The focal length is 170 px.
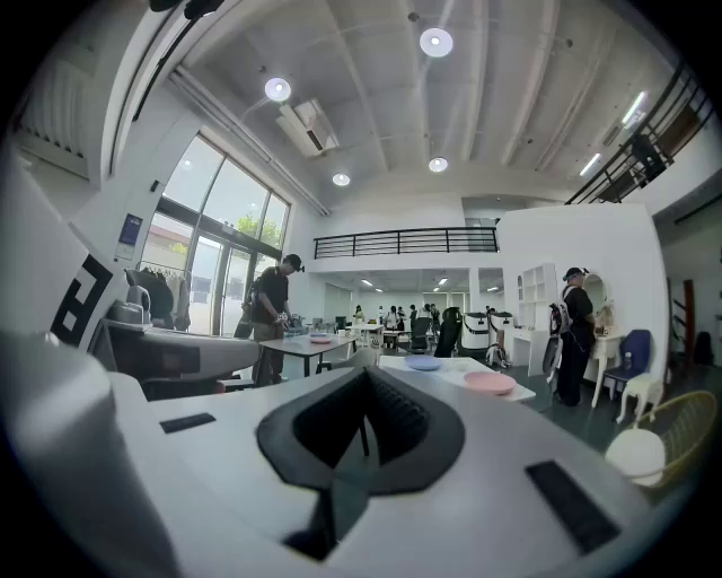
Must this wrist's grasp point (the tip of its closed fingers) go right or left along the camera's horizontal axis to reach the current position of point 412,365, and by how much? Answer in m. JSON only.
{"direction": "right", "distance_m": 0.273}

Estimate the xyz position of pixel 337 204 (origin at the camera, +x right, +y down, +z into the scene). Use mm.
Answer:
(-1119, -3102, 6080)

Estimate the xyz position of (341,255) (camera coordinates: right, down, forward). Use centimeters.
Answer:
(-90.4, -106.7, 583.1)

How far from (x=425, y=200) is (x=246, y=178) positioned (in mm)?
5436

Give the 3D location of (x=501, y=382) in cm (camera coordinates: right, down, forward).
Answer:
(64.4, 46.0, 62.8)

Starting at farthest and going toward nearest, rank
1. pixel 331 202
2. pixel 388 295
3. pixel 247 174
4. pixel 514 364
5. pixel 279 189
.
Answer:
pixel 388 295
pixel 331 202
pixel 279 189
pixel 247 174
pixel 514 364

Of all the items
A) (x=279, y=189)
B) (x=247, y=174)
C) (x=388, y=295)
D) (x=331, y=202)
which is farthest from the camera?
(x=388, y=295)

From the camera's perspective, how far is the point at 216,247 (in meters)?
3.019

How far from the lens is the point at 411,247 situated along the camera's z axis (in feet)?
16.875

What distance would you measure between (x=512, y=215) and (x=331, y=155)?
5565 millimetres

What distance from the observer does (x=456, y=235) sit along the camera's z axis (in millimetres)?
4759

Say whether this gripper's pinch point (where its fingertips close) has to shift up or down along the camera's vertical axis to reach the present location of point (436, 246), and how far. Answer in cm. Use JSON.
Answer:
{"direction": "up", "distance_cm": 126.0}

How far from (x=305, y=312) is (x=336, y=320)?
2138mm

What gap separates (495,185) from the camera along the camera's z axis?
435.6 centimetres

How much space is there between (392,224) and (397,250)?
95.5 cm

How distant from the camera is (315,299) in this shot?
6.254 meters

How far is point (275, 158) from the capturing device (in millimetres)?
3584

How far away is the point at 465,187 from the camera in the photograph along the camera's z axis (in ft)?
15.381

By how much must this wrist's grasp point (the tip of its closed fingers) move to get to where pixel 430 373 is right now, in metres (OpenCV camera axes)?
(0.363, 0.437, 0.764)

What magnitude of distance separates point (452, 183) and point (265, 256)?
20.731ft

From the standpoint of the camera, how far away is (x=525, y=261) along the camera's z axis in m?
2.913

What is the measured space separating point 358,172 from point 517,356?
7.018 metres

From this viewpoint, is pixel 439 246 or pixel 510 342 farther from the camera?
pixel 439 246

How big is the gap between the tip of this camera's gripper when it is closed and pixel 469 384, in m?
0.860

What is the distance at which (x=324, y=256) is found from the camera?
6.045 metres

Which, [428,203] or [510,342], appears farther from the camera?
[428,203]

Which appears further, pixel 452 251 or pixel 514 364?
pixel 452 251
